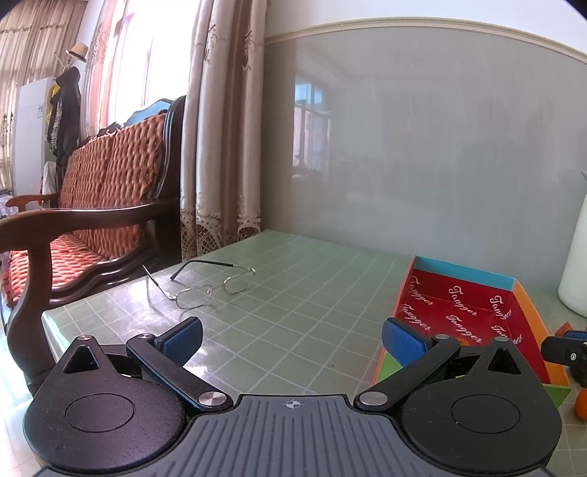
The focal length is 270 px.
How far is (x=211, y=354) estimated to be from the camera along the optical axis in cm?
23.6

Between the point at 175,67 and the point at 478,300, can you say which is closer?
the point at 478,300

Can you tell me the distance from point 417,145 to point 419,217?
0.15 metres

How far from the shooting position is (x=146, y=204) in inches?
24.43

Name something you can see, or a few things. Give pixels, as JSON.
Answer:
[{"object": "box", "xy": [528, 312]}]

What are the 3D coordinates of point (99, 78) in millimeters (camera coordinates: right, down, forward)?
(-1242, -1126, 1150)

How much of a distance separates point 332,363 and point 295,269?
22.0cm

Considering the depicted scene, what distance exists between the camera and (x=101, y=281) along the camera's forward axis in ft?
1.92

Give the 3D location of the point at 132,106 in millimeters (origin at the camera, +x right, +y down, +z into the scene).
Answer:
(-872, -795, 1141)

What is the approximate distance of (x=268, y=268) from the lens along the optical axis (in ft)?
1.44

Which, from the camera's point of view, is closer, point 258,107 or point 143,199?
point 258,107

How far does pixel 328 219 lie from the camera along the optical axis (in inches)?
24.92

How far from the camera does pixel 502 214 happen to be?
0.42 meters

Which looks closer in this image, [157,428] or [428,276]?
[157,428]

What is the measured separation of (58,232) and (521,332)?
2.619 feet

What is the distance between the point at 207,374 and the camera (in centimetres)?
21.0

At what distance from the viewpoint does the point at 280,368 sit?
0.23 metres

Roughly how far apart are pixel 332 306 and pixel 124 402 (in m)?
0.30
